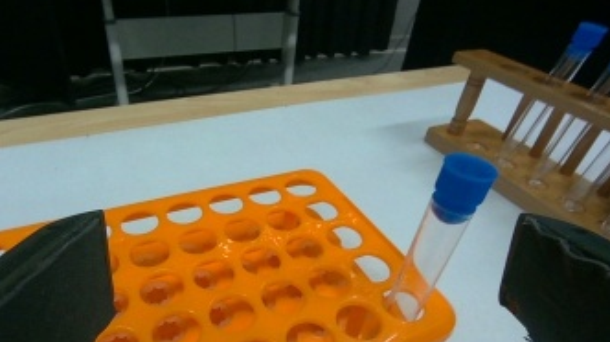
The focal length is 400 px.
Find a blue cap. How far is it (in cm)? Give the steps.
Pixel: (469, 173)
Edge pixels: (449, 222), (474, 157)
Size in pixels = √((474 - 449)² + (222 - 157)²) = 70 px
Actual size ≈ 2.2 cm
Distance = focal length · actual size / size in pixels = 400 · 2.2 / 70 = 12.6 cm
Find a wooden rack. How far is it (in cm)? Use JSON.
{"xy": [467, 135], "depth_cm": 36.9}
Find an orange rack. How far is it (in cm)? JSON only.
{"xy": [252, 341], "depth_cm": 14.9}
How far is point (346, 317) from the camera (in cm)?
16.7
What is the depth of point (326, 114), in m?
0.42
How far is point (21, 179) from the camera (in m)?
0.30
